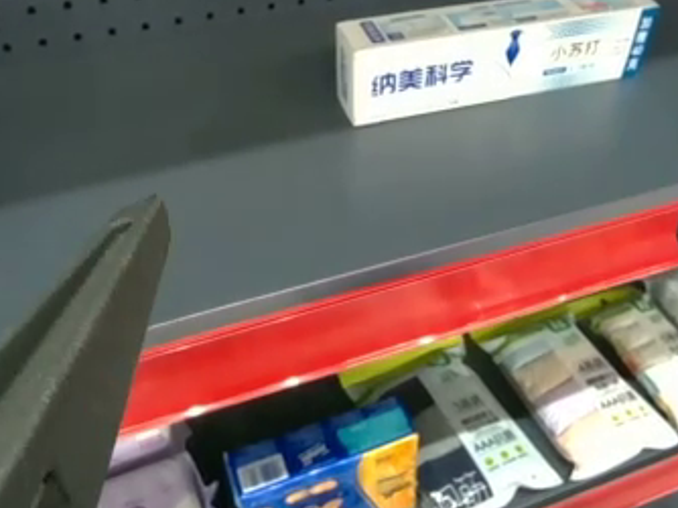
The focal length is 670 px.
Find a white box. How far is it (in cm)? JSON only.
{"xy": [498, 51], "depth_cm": 43.6}
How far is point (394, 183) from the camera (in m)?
0.394
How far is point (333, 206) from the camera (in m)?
0.379
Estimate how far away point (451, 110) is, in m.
0.454
